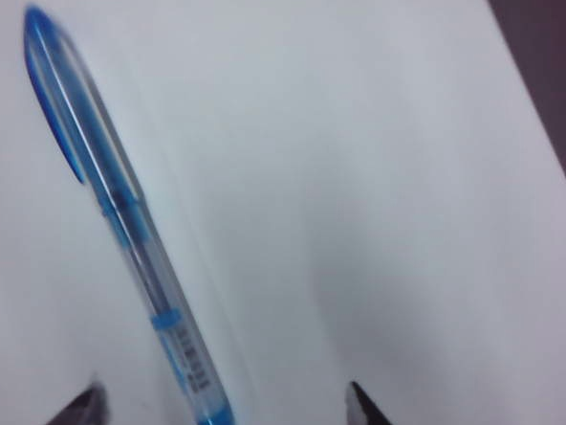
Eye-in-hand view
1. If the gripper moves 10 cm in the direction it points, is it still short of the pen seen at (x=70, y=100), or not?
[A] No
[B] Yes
[A] No
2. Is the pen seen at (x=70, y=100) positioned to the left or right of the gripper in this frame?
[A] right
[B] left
[B] left
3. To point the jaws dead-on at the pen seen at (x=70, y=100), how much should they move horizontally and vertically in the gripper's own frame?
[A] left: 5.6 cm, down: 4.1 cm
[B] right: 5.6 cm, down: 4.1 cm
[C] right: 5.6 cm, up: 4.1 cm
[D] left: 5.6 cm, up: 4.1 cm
[D] left: 5.6 cm, up: 4.1 cm
